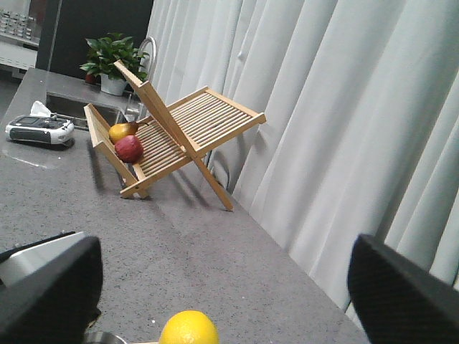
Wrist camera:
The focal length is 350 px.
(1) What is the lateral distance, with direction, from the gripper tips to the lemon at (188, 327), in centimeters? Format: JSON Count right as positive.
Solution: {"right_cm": -4.4}
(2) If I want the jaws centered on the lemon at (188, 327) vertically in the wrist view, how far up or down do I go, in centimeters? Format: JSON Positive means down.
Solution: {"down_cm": 22.4}
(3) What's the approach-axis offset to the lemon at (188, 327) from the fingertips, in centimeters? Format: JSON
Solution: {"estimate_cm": 19.3}
